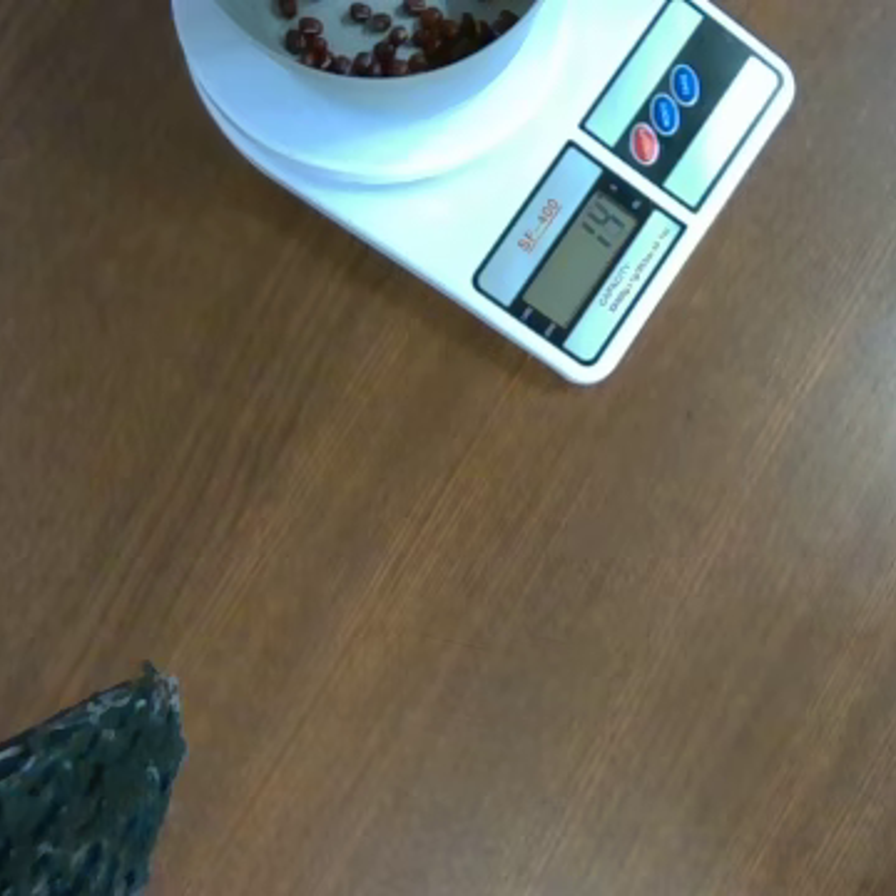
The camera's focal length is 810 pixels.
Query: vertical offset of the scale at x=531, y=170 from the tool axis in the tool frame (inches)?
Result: The gripper should go 1.3 in up.
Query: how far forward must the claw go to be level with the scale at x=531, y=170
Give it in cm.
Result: 24.8 cm in the pointing direction.
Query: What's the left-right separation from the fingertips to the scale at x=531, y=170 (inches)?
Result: About 0.6 in to the left, I think.
